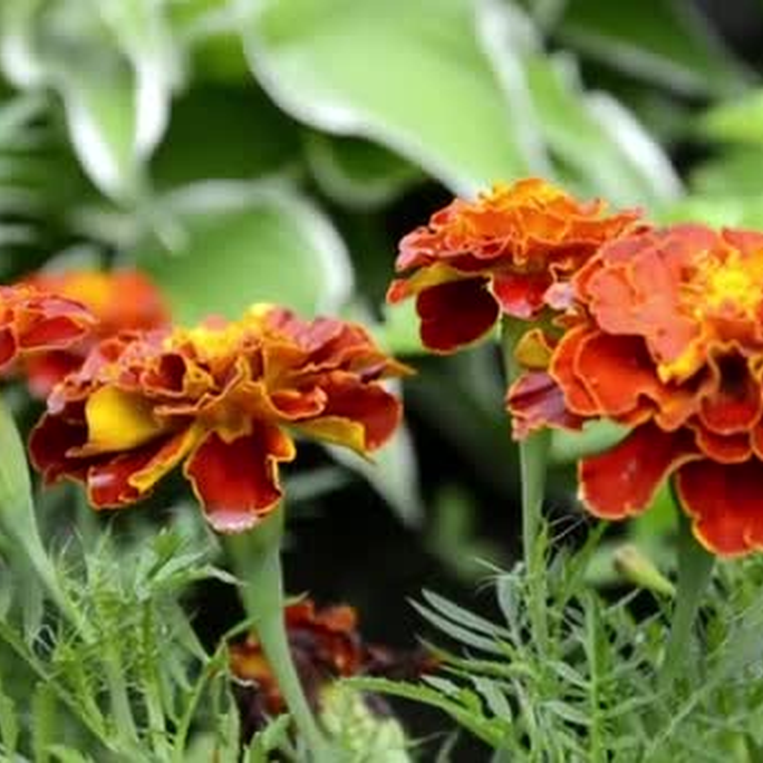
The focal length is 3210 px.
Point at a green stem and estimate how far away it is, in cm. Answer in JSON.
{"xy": [529, 489], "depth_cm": 46.8}
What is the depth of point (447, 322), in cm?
48.4
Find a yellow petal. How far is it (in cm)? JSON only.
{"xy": [119, 422], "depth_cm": 46.5}
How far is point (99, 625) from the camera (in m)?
0.47
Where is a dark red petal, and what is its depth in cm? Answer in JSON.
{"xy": [748, 505], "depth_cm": 42.6}
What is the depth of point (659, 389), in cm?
42.2
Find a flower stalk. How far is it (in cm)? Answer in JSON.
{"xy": [686, 599], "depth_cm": 45.6}
